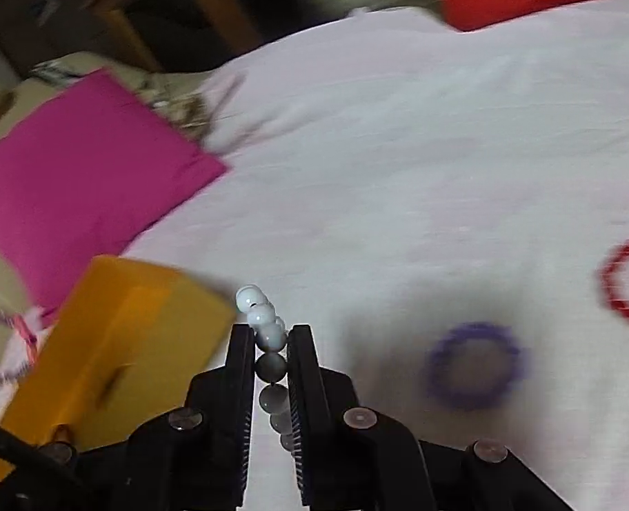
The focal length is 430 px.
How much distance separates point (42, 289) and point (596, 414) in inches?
26.85

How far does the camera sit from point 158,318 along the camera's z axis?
0.289m

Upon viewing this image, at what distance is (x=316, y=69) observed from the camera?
0.632 m

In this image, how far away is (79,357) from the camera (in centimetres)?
41.7

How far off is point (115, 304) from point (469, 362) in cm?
38.8

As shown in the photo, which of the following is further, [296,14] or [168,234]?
[296,14]

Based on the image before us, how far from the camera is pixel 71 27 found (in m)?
3.296

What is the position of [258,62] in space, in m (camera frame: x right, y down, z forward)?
(-0.097, -0.352, 0.715)

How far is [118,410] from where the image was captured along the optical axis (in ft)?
0.873

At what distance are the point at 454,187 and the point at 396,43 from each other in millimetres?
361

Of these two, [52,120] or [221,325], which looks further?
[52,120]

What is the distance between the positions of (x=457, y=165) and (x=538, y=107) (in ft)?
0.350

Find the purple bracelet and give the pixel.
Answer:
[476,366]

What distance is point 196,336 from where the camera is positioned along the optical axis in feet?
1.032

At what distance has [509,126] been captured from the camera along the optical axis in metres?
0.345

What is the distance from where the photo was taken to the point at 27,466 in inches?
2.02

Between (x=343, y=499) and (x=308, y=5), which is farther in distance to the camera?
(x=308, y=5)

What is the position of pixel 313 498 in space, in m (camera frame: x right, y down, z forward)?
(0.001, 0.046, 0.071)
